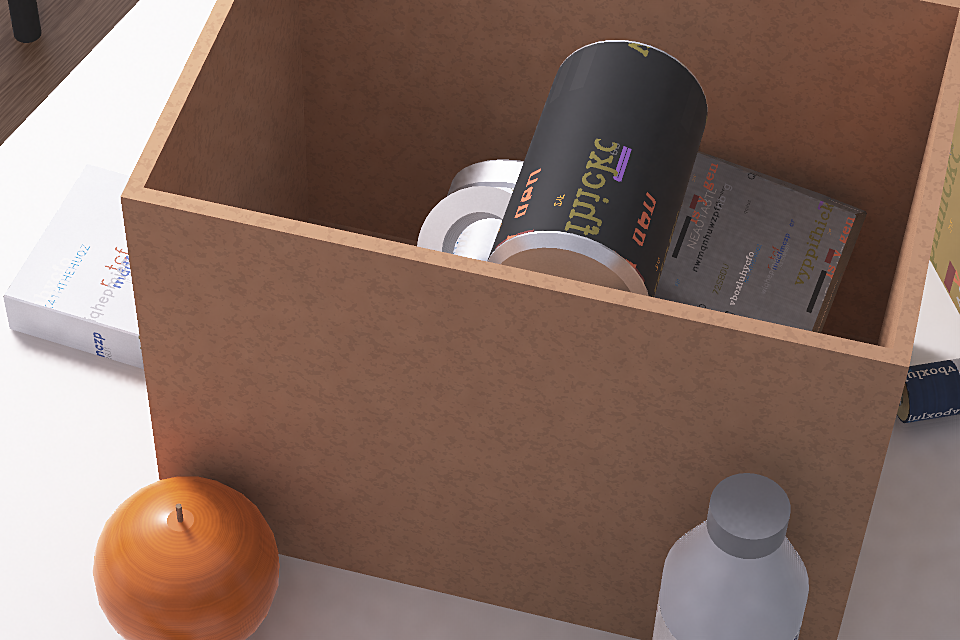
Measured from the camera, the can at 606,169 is 36.1 in away.
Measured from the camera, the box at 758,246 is 41.8 in away.
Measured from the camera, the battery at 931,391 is 43.1 in away.
